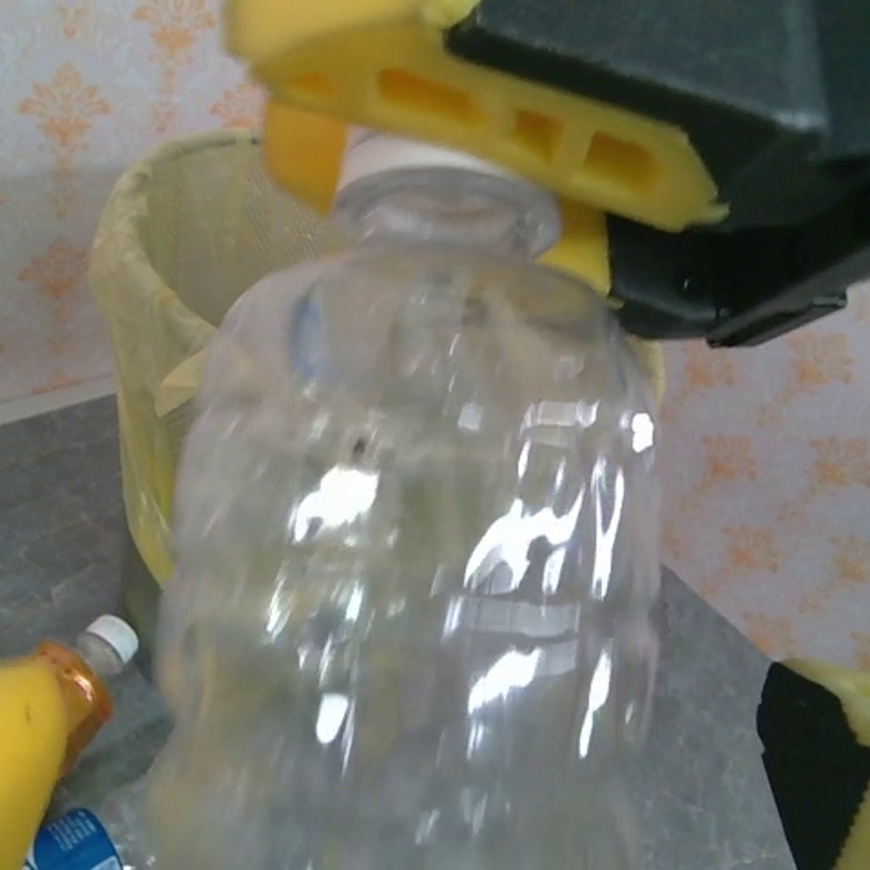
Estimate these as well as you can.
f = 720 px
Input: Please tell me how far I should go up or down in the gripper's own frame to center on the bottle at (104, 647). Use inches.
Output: down 8.2
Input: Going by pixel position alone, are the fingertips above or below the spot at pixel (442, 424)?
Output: below
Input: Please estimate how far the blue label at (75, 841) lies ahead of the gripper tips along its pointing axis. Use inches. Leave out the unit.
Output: 5.2
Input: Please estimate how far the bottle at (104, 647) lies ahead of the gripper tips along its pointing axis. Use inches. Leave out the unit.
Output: 9.3
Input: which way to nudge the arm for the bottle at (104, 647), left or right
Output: left
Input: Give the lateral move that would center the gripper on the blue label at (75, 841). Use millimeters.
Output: left 147
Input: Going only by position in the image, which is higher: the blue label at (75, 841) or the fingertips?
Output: the fingertips
